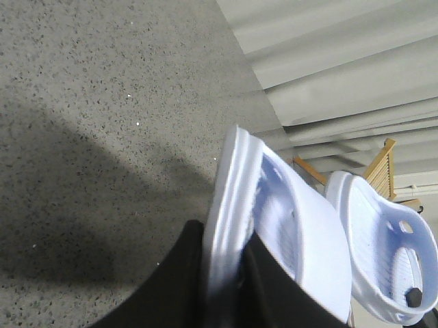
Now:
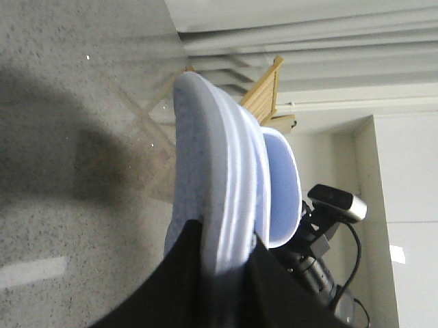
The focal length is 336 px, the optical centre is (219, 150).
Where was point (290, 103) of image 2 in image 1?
[411, 186]
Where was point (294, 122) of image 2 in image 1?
[420, 208]
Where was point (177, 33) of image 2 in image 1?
[282, 128]
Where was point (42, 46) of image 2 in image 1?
[183, 151]
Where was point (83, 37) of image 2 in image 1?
[210, 141]
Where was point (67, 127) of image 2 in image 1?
[198, 215]
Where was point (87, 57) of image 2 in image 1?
[213, 156]
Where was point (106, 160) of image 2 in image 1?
hidden
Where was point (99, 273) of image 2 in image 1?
out of view
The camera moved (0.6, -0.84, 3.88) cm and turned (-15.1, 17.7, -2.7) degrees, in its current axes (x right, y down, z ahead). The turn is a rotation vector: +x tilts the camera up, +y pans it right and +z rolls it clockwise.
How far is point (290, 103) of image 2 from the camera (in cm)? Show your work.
Same point in image 1: (411, 186)
Lens distortion: small
Without the rotation = (411, 186) rotated by (15.1, -17.7, 2.7) degrees = (291, 103)
Disparity in x = 291 - 290 = 1 px, too small to triangulate
Depth by eye ≈ 138.9 cm
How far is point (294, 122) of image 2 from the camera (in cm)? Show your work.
Same point in image 1: (420, 208)
Lens distortion: small
Without the rotation = (420, 208) rotated by (15.1, -17.7, 2.7) degrees = (295, 123)
Disparity in x = 295 - 294 = 1 px, too small to triangulate
Depth by eye ≈ 164.8 cm
